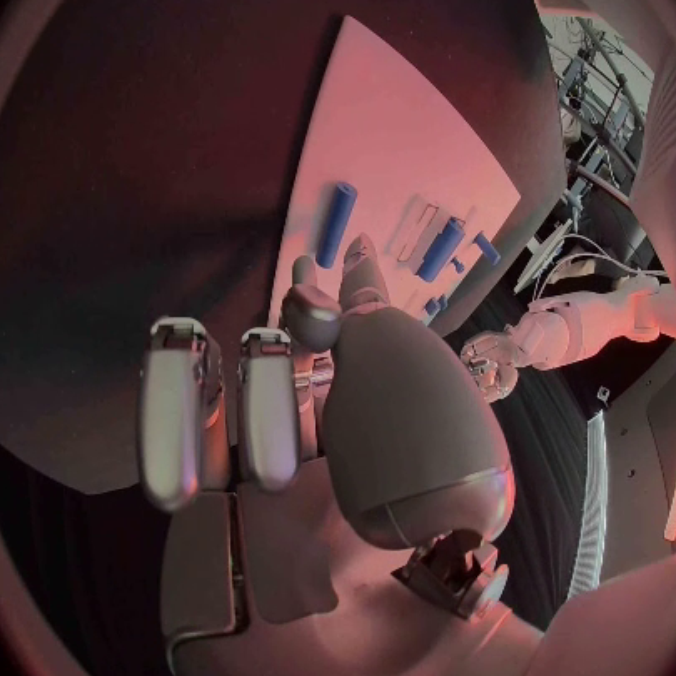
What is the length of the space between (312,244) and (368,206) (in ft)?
0.151

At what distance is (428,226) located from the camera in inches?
7.12

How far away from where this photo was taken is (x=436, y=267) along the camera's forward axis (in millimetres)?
214

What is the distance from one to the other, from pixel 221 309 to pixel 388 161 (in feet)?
0.476

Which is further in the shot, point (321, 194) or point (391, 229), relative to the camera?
point (391, 229)

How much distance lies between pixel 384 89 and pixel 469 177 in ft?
0.451

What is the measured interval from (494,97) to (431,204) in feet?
0.343

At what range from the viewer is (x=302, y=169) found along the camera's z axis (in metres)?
0.109

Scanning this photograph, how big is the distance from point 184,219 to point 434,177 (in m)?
0.183

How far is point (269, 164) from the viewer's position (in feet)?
0.333

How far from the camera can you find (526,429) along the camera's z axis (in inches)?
46.07

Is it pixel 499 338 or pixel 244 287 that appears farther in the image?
pixel 499 338

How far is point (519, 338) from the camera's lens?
351mm

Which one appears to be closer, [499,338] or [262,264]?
[262,264]

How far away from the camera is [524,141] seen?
0.564ft

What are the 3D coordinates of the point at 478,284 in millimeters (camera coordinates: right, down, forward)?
(364, -108, 507)

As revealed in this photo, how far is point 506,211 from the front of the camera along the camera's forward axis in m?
0.275

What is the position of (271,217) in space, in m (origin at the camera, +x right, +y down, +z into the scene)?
(-0.041, -0.058, 0.125)

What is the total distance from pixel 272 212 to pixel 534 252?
1848mm

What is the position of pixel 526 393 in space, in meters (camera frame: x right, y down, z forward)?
(1.462, 0.368, 1.358)

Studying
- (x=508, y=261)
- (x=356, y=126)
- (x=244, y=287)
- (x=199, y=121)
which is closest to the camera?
(x=199, y=121)

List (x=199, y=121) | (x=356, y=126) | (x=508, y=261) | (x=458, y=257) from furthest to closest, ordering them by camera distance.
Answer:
(x=508, y=261) → (x=458, y=257) → (x=356, y=126) → (x=199, y=121)

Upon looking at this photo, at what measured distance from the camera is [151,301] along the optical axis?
0.377 ft
